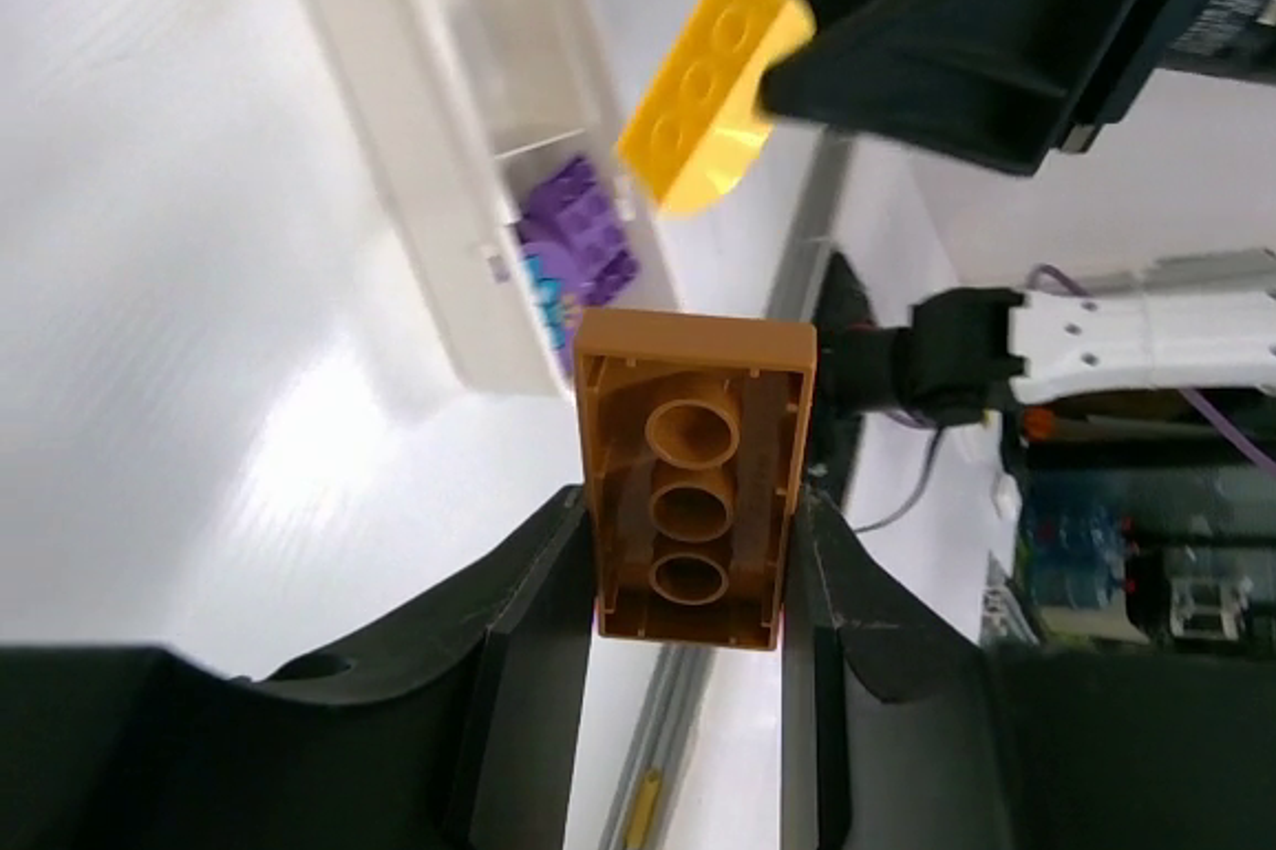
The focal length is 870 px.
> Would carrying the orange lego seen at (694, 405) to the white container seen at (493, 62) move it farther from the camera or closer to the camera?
farther
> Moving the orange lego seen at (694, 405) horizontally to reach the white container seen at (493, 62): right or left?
left
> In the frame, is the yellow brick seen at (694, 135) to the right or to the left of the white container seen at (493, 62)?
right
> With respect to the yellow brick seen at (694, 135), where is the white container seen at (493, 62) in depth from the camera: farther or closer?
farther
